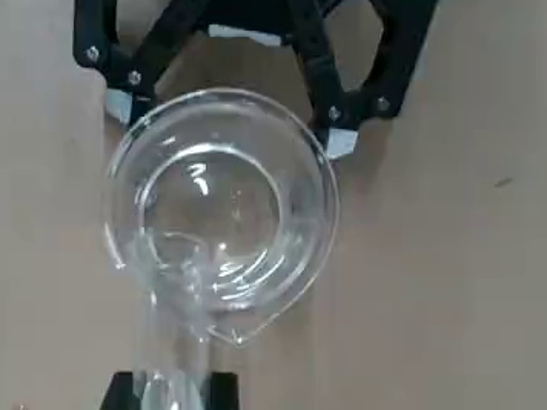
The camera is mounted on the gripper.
| distance from camera to point (x=452, y=347) | 313 millimetres. |
| camera range to point (x=461, y=206) | 319 millimetres. |
| sensor-to-point (x=231, y=186) distance | 234 millimetres. |
| point (x=469, y=384) depth value | 314 millimetres. |
| point (x=96, y=120) observed depth | 286 millimetres. |
| point (x=449, y=309) ↔ point (x=96, y=120) distance | 202 millimetres. |
| depth reading for point (x=449, y=309) | 314 millimetres. |
